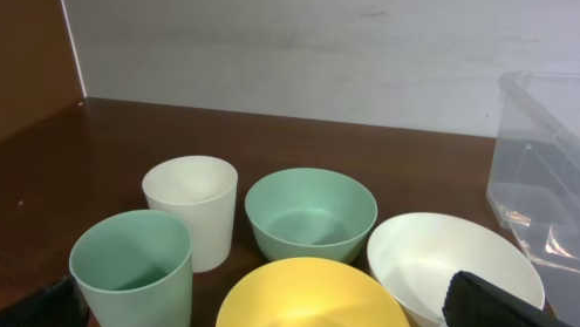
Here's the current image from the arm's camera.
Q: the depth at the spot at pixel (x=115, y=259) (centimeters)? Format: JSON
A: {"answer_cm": 27.0}
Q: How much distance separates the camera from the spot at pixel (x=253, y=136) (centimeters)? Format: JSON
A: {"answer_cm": 57.8}
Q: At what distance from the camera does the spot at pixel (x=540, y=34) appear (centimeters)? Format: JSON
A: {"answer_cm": 51.6}
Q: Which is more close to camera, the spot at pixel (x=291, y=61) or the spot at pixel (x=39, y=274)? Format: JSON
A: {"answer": "spot at pixel (x=39, y=274)"}
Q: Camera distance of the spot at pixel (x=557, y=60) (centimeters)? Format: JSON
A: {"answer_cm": 52.5}
